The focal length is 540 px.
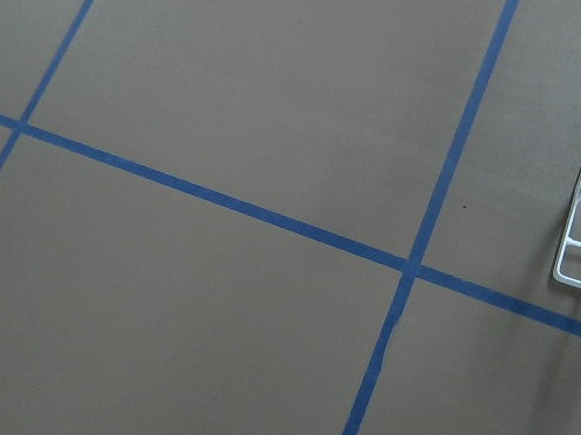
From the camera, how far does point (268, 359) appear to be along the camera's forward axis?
40.3 centimetres

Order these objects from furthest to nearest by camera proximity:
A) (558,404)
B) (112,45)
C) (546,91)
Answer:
(112,45), (546,91), (558,404)

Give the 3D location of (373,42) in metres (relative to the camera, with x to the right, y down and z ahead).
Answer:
(0.071, -0.150, 0.452)

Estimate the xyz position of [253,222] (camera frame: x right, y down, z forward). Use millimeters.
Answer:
(-30, 4, 436)

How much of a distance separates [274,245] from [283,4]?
0.745ft

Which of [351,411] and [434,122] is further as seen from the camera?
[434,122]

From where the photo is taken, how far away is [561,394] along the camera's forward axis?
0.345 meters

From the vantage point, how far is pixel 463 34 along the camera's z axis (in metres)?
0.432

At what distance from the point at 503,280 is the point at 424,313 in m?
0.060

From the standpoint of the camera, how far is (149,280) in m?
0.446

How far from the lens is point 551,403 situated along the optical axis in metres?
0.345

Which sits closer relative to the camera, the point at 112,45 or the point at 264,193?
the point at 264,193

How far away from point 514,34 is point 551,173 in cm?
12.3

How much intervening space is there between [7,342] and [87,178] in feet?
0.495

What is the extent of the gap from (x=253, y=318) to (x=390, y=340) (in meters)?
0.105

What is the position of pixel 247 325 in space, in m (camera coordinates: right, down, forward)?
(-0.032, 0.081, 0.414)

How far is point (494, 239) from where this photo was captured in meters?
0.382

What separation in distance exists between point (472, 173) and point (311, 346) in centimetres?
17.6

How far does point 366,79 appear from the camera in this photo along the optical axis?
0.444m

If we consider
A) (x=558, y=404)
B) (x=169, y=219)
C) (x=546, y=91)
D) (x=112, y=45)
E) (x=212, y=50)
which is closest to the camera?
(x=558, y=404)

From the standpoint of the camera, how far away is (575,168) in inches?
14.93

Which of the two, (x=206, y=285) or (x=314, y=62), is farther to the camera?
(x=314, y=62)

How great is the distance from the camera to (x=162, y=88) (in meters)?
0.496
